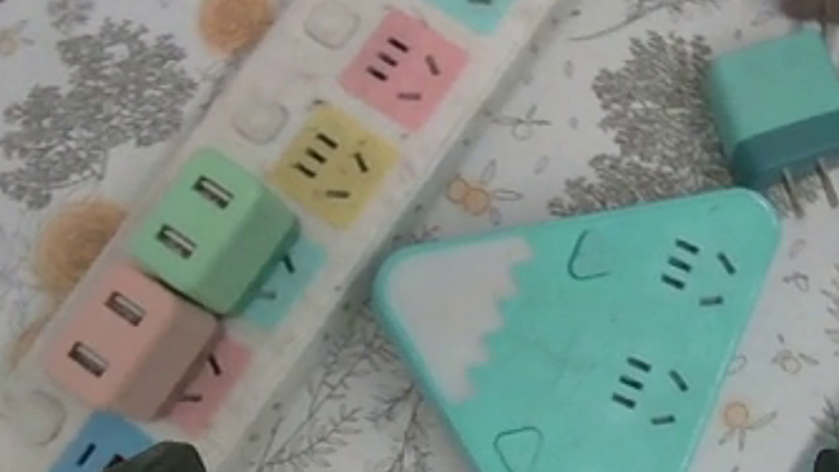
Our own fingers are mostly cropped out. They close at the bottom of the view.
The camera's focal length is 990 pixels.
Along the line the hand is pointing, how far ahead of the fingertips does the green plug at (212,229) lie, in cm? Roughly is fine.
13 cm

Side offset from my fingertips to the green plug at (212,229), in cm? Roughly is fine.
Left 9 cm

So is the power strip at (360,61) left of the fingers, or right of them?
Left

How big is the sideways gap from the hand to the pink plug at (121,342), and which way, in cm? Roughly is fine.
Left 11 cm

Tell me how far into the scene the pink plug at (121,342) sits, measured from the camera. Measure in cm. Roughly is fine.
28 cm

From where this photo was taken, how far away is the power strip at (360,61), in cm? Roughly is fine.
34 cm

